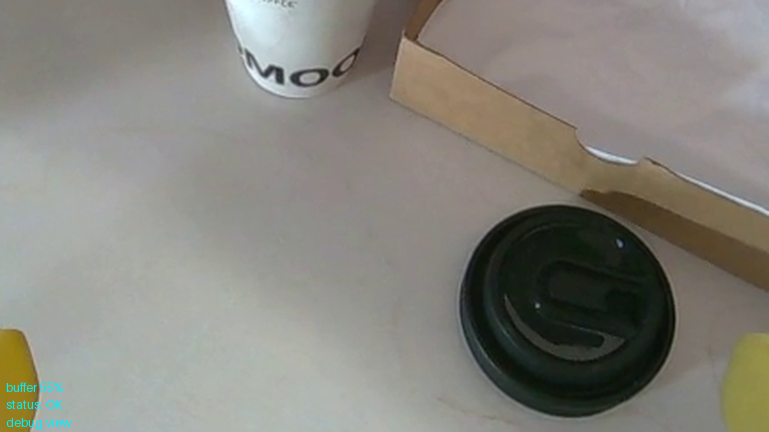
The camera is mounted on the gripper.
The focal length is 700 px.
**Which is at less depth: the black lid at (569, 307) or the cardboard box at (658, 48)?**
The black lid.

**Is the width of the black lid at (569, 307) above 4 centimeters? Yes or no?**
Yes.

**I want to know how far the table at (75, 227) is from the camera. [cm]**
32.0 centimeters.

